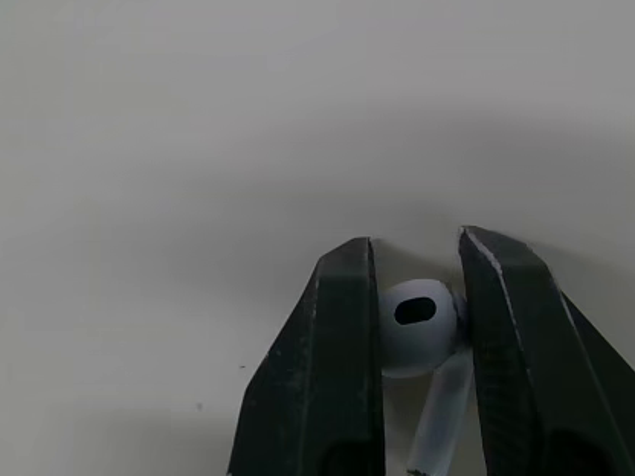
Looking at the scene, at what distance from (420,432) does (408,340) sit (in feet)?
0.06

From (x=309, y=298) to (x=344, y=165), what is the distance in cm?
4.5

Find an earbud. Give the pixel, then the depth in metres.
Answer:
[415,322], 0.089 metres

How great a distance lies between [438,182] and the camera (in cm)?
11.5

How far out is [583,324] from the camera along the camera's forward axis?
71 millimetres

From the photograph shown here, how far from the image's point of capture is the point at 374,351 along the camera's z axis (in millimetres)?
69

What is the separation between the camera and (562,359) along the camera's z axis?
0.07 m

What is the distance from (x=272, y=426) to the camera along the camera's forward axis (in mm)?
65

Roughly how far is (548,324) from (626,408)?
0.039 ft

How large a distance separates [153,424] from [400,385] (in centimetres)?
4.7

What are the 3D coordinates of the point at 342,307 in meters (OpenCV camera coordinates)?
(0.003, 0.008, 0.074)

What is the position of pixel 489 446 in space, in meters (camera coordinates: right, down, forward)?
(0.022, 0.027, 0.076)

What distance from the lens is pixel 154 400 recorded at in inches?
4.49

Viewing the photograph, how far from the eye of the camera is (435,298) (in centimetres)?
9.0

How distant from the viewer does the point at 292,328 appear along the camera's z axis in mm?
76
